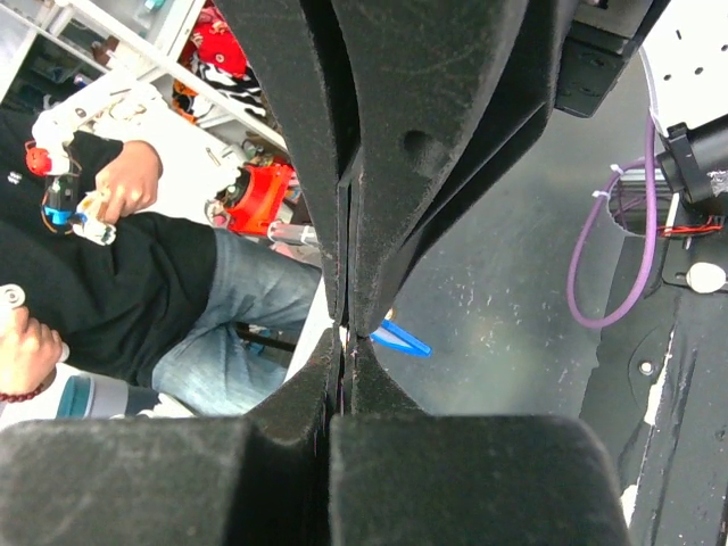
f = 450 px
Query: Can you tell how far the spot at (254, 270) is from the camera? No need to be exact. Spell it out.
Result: one hundred seven centimetres
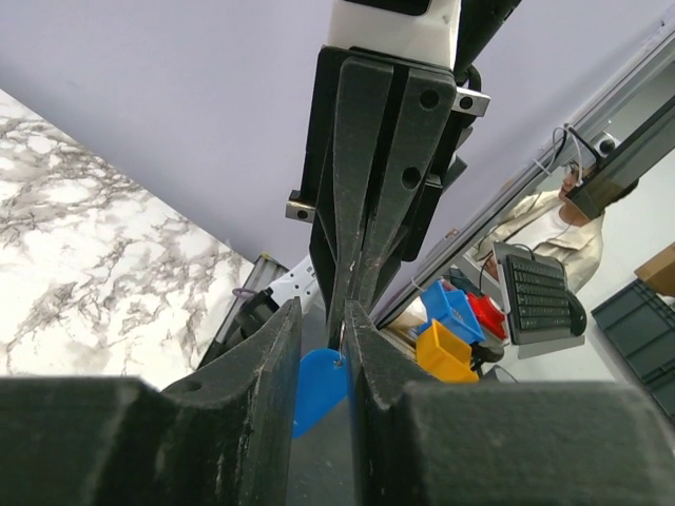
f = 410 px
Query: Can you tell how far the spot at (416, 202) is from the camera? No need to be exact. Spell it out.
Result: twenty-one centimetres
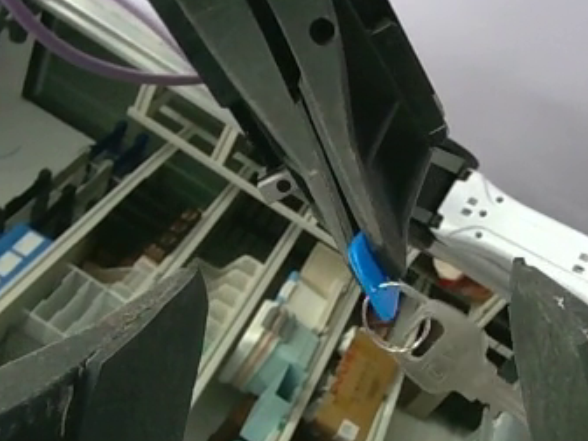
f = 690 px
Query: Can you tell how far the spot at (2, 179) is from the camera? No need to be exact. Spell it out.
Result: three hundred twenty-eight centimetres
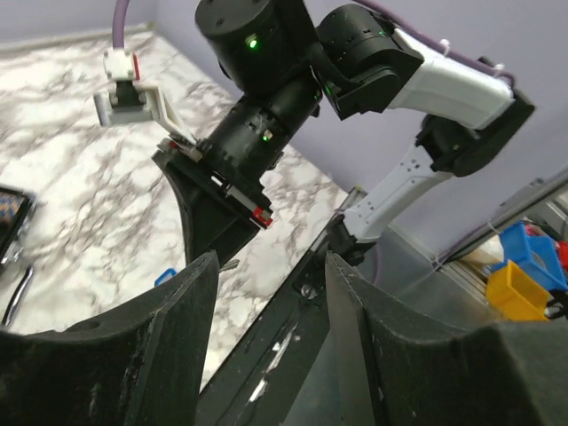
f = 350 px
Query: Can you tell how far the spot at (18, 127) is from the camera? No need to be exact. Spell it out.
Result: sixty centimetres
